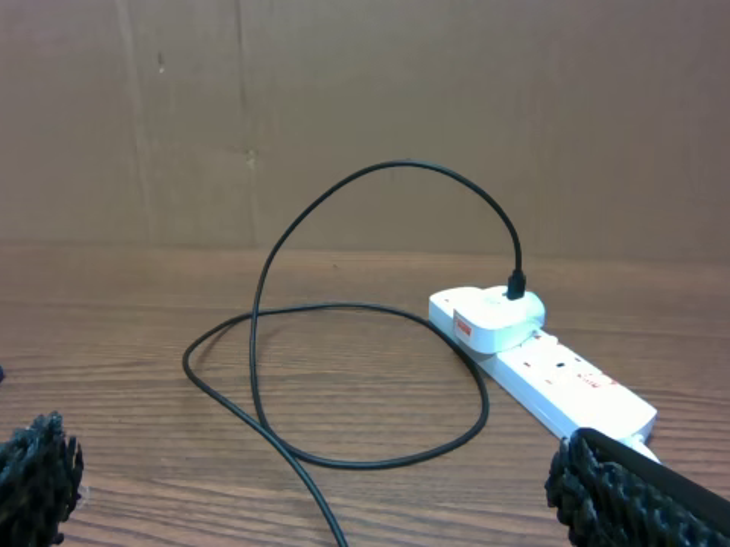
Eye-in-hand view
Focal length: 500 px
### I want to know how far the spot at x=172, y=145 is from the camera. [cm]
59.9 cm.

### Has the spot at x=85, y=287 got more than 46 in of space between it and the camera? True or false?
False.

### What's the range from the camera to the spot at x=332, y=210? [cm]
62.4 cm.

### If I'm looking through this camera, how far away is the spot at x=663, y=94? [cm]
55.3 cm.

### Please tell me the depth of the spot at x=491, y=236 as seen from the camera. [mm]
628 mm.

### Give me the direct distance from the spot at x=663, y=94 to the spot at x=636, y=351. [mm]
294 mm.

